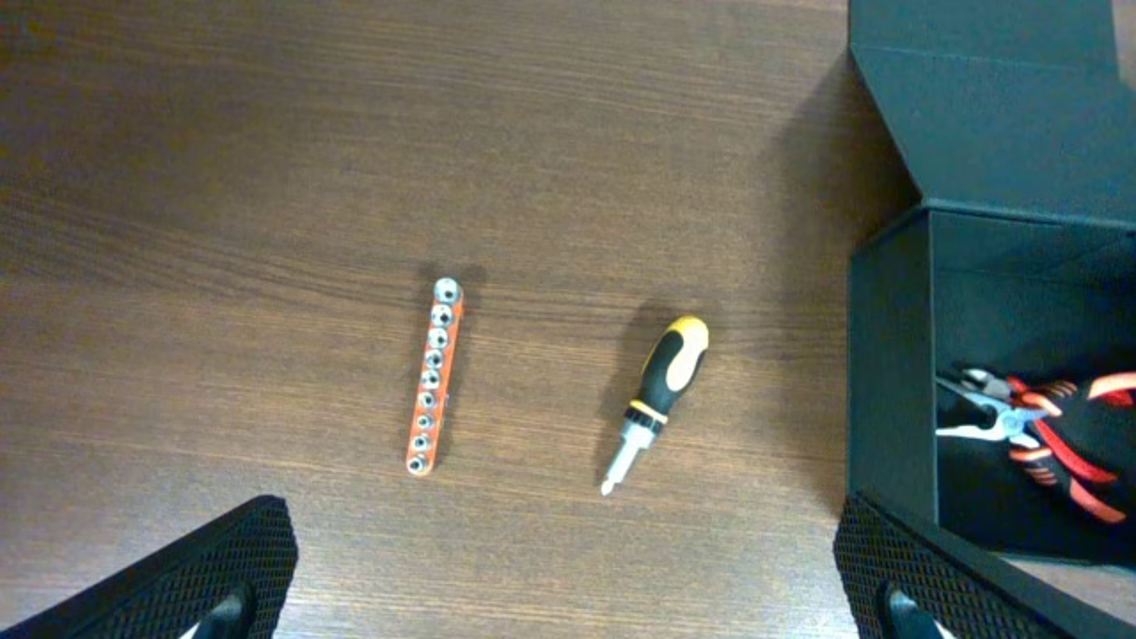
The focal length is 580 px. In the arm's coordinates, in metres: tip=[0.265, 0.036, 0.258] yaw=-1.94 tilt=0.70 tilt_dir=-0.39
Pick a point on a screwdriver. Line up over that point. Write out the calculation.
Screwdriver: pixel (671, 364)
Where the gripper would land: (560, 480)
Error right in the picture ≈ 0.065 m
Error up in the picture ≈ 0.068 m
Picture right, in the arm's axes = (cos(yaw), sin(yaw)) = (cos(-1.94), sin(-1.94)) = (-0.361, -0.933)
Picture up, in the arm's axes = (-sin(yaw), cos(yaw)) = (0.933, -0.361)
Move = error right × picture right + error up × picture up = 0.065 × (-0.361, -0.933) + 0.068 × (0.933, -0.361) = (0.040, -0.085) m
New position = tip + move = (0.265, 0.036) + (0.040, -0.085) = (0.305, -0.049) m
Distance to move = √(0.040² + (-0.085)²) = 0.094 m
Lined up before moving (within 0.02 m)? 0.094 ≥ 0.02, so no
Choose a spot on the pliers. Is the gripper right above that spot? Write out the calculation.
Pliers: pixel (1039, 410)
Where the gripper would land: (560, 480)
Error right in the picture ≈ 0.297 m
Error up in the picture ≈ 0.044 m
Picture right, in the arm's axes = (cos(yaw), sin(yaw)) = (cos(-1.94), sin(-1.94)) = (-0.361, -0.933)
Picture up, in the arm's axes = (-sin(yaw), cos(yaw)) = (0.933, -0.361)
Move = error right × picture right + error up × picture up = 0.297 × (-0.361, -0.933) + 0.044 × (0.933, -0.361) = (-0.066, -0.293) m
New position = tip + move = (0.265, 0.036) + (-0.066, -0.293) = (0.199, -0.257) m
Distance to move = √((-0.066)² + (-0.293)²) = 0.300 m
Lined up (within 0.02 m)? 0.300 ≥ 0.02, so no
